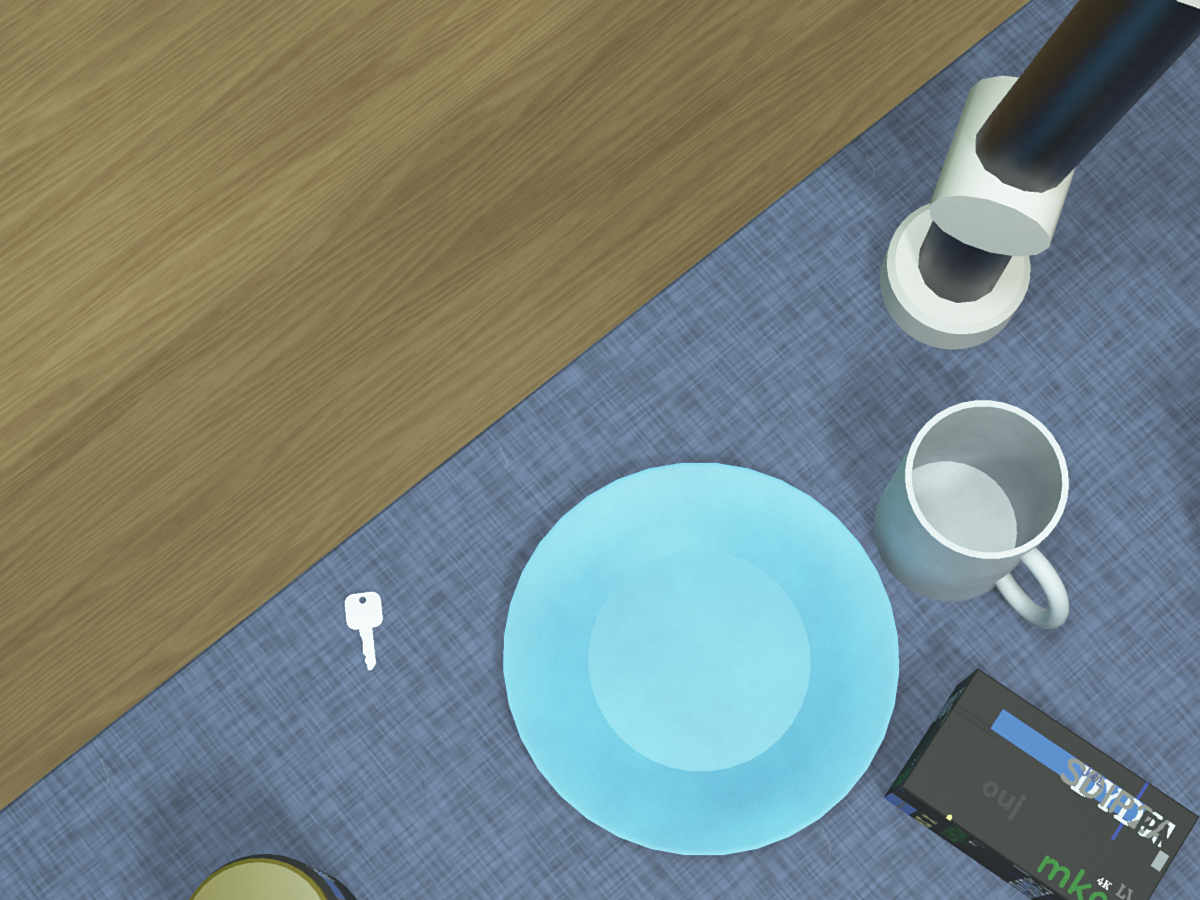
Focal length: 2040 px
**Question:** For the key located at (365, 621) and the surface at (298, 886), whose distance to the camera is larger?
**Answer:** The key located at (365, 621).

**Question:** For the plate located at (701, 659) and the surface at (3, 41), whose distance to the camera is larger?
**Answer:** The surface at (3, 41).

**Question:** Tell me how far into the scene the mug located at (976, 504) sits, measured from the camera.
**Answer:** Roughly 108.9cm.

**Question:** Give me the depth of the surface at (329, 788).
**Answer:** Roughly 105.3cm.

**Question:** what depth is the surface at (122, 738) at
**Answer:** Roughly 105.9cm.

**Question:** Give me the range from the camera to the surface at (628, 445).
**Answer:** Roughly 110.1cm.

